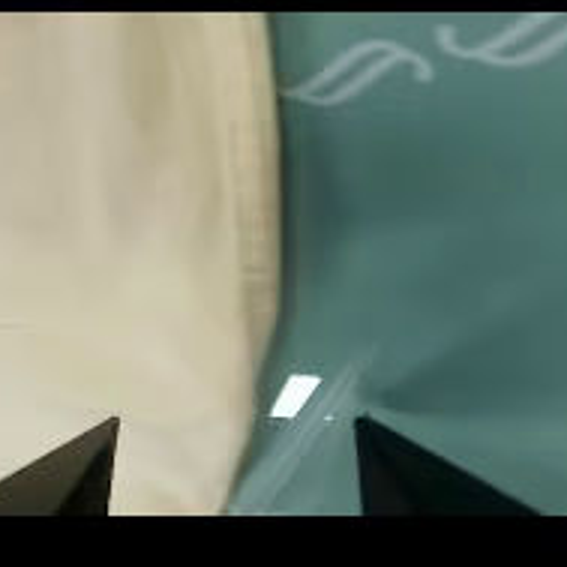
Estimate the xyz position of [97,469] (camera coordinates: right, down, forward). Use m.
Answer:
(-0.046, 0.046, 0.165)

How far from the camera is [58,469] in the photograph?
14.8 cm

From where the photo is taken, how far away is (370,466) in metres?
0.18

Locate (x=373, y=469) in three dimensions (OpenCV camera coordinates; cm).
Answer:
(2.3, 4.7, 17.6)

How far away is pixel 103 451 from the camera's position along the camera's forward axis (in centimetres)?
16.9

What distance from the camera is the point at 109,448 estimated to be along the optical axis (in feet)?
0.58

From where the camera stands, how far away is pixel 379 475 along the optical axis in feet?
0.57

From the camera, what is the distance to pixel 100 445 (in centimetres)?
16.7

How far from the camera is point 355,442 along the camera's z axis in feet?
0.62

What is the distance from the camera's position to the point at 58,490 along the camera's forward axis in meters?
0.14

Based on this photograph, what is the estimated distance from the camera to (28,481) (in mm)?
141

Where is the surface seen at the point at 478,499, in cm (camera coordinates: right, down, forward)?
(3.9, 4.4, 14.2)
